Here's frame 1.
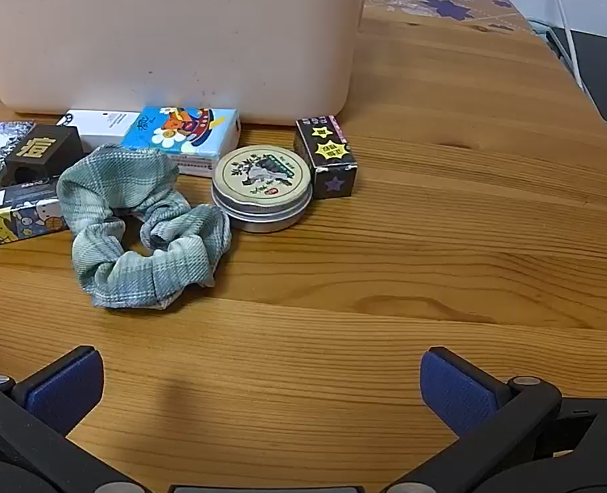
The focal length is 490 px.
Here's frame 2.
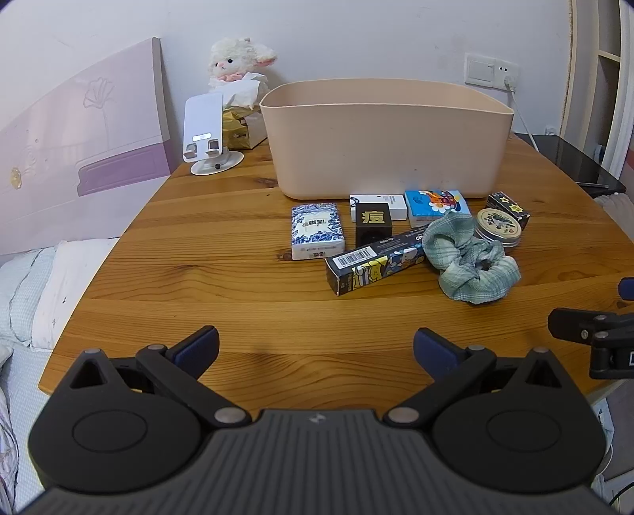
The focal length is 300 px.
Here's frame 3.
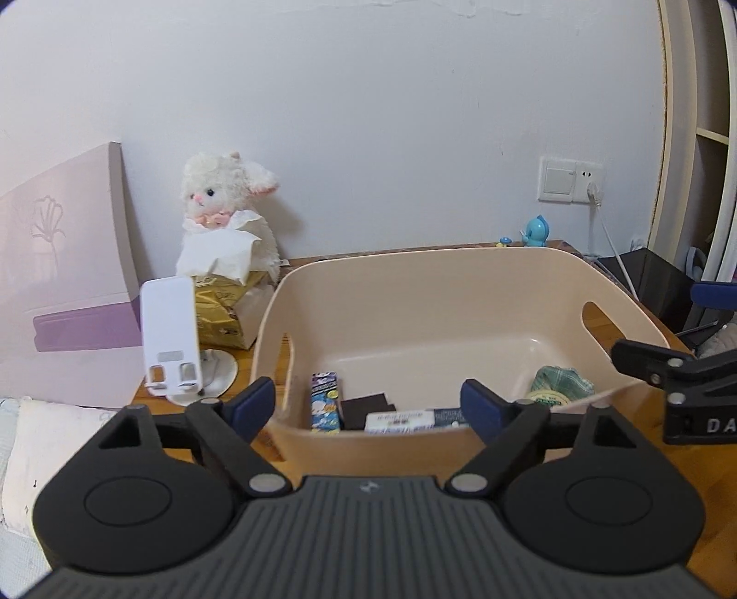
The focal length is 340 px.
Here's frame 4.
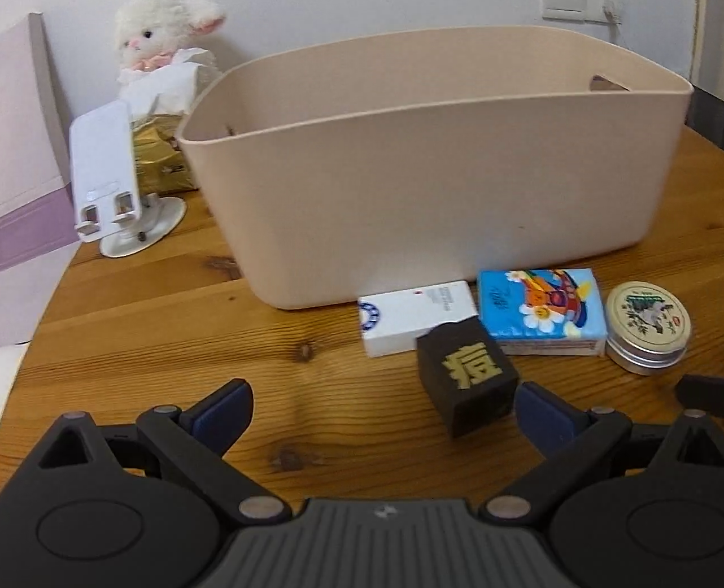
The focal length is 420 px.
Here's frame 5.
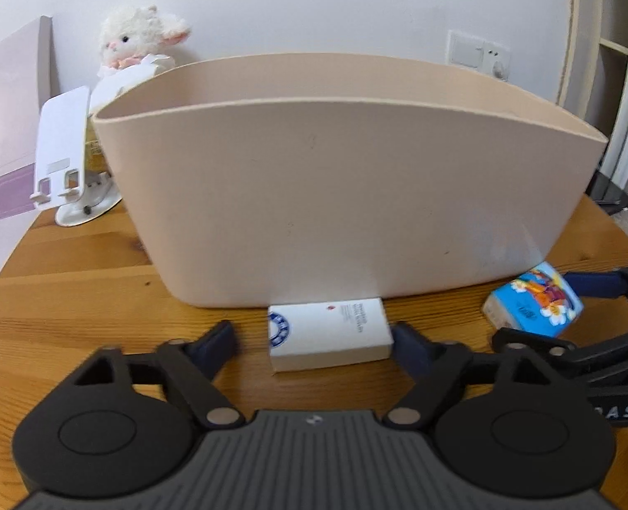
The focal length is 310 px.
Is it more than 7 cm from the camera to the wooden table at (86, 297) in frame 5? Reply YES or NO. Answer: YES
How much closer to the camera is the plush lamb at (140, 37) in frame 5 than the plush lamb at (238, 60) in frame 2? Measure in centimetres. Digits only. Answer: 20.0
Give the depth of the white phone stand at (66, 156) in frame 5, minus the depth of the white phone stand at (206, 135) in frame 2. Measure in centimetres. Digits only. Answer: -20.1
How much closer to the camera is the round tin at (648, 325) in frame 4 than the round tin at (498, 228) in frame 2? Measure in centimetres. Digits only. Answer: 7.6
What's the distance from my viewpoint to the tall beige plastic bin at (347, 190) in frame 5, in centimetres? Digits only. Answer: 11.1
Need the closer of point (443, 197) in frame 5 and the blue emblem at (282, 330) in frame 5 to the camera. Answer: point (443, 197) in frame 5
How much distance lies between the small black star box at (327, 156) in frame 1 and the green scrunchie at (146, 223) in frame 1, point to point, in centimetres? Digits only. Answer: 10.4
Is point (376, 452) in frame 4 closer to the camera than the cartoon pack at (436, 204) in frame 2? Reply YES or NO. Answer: YES
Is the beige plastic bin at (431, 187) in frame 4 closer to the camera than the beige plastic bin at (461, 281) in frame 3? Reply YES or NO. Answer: YES
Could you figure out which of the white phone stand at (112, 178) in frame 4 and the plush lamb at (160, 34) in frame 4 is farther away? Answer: plush lamb
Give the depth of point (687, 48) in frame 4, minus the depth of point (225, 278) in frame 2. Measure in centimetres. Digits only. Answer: 29.3
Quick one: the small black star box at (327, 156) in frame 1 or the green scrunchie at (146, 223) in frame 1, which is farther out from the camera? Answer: small black star box
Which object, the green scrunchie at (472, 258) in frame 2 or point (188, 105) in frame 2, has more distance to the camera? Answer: point (188, 105) in frame 2
